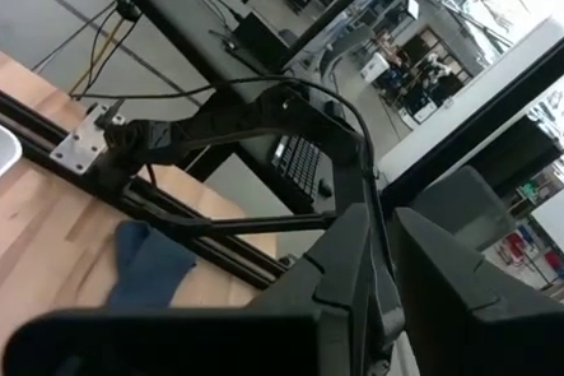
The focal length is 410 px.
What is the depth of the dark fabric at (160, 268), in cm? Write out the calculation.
Real size ≈ 10.1 cm
Edge pixels: (116, 263), (185, 272)
Apparent size = √((185 − 116)² + (272 − 263)²) = 70 px
Distance = focal length × real size ÷ apparent size = 410 × 10.1 ÷ 70 = 59.2 cm
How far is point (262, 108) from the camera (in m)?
0.478
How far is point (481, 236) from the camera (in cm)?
208.1
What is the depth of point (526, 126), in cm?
382.4
